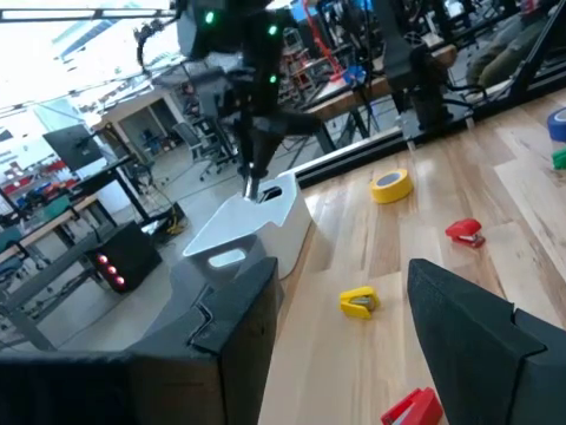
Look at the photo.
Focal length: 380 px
Could you estimate how far the point at (218, 237) is from the camera? Tell me briefly.
Answer: Roughly 0.61 meters.
Estimate the camera's range to the point at (78, 236). Tell me briefly.
Answer: About 3.72 meters.
From where this photo was taken, how far away is the point at (51, 287)? Tell me briefly.
Answer: Close to 3.60 meters.
How far off is the point at (218, 237) from the point at (485, 196)? Tell me briefly.
Answer: Roughly 0.39 meters.
In the actual world, the point at (493, 195) is how far from the point at (51, 287)? Answer in a sentence.
Answer: I get 4.00 meters.
Is the point at (493, 195) more in the foreground than the point at (50, 261)? True or false?
Answer: True
How far off is the point at (97, 226) from whoever took this picture? Tell me briefly.
Answer: About 3.76 meters from the camera.
